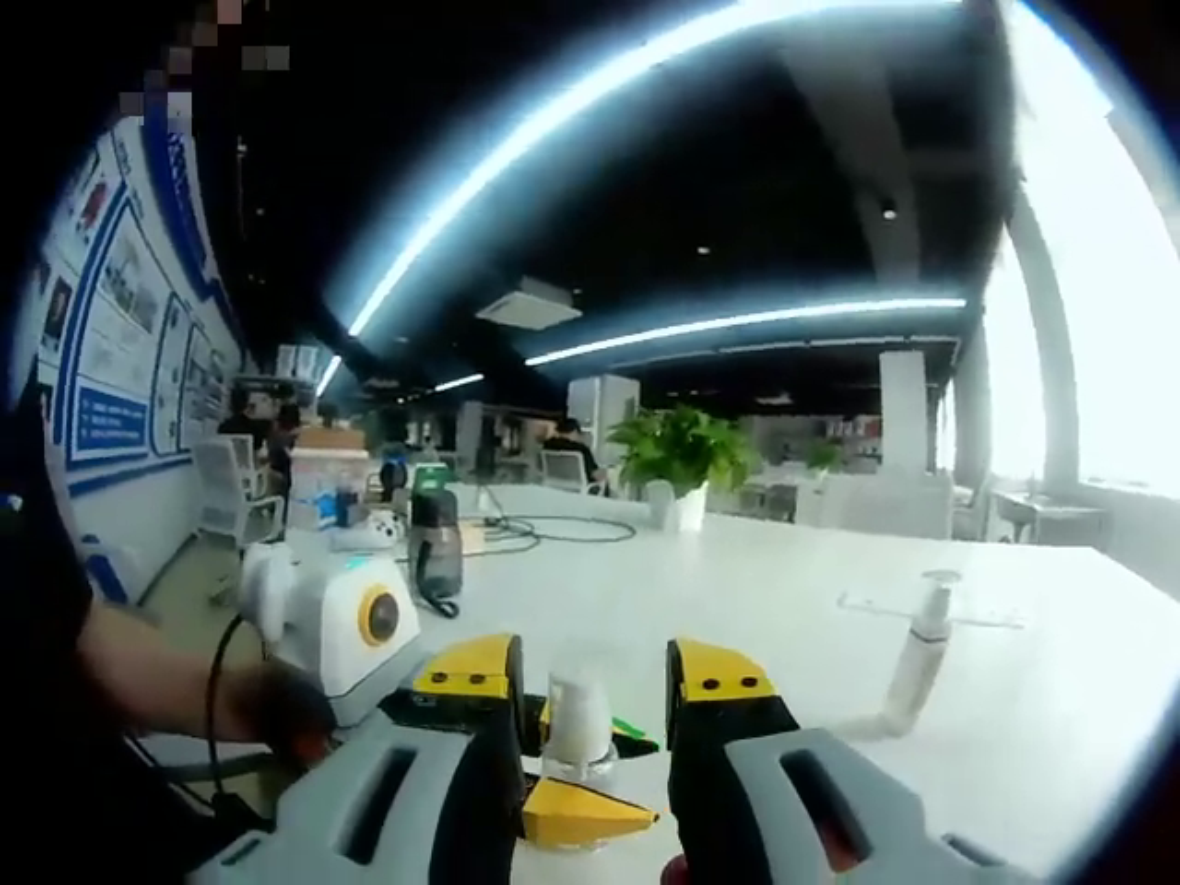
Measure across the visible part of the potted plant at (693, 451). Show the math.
True size ~ 25.9 cm
Edges: (645, 487), (730, 425)
Size in the image = sqrt((730 - 645)**2 + (487 - 425)**2) = 105 px
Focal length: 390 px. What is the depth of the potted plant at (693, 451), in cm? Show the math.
Distance from the camera = focal length * true size / size in the image = 390 * 25.9 / 105 = 96.2 cm
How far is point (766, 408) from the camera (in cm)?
502.7
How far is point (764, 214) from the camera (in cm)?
230.4
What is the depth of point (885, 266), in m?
2.440
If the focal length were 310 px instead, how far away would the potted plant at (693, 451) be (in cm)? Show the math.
Distance from the camera = focal length * true size / size in the image = 310 * 25.9 / 105 = 76.5 cm
